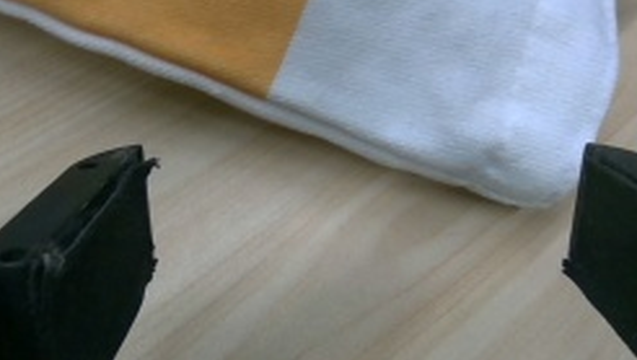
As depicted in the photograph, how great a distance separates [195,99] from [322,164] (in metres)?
0.039

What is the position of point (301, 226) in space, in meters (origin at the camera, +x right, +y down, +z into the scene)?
(-0.004, 0.011, 0.137)

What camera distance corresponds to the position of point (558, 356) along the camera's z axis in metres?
0.131

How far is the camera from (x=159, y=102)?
14.8 cm

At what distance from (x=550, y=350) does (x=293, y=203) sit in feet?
0.224

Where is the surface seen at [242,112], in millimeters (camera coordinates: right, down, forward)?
(-20, -18, 149)

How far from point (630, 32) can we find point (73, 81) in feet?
0.562

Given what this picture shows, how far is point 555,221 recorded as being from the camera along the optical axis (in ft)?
0.481

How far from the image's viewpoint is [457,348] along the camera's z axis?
0.423 feet

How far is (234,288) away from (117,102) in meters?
0.059

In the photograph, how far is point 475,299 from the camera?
5.30 inches

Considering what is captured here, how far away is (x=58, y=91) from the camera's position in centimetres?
14.5

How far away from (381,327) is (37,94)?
104mm

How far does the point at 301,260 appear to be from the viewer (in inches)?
5.26

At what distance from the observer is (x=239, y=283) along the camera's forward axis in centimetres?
12.9

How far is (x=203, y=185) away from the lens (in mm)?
139

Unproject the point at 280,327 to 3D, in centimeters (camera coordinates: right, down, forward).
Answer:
(-0.8, 3.2, 12.6)

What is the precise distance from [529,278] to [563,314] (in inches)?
0.43
